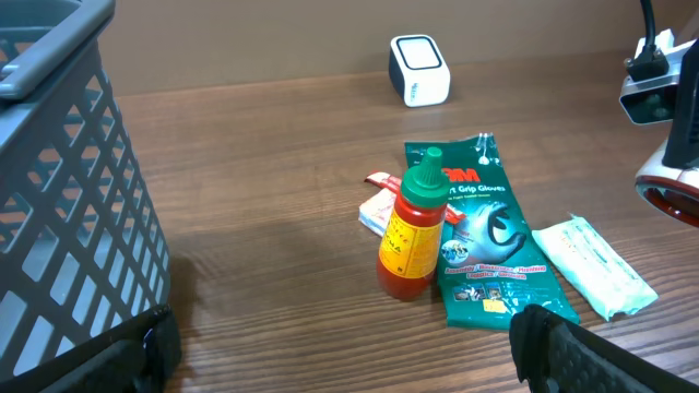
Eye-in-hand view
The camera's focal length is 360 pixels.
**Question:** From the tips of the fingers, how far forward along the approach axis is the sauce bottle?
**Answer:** 20.1 cm.

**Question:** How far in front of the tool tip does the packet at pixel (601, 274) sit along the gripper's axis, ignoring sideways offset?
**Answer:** 23.1 cm.

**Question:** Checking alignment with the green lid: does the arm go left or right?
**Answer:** Right.

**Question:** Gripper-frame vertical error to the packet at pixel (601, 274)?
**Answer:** Down 16.7 cm.

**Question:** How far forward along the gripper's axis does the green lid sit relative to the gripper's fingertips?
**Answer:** 19.2 cm.

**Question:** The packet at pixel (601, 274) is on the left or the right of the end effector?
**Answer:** Right.

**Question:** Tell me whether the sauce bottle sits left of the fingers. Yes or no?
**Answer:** No.

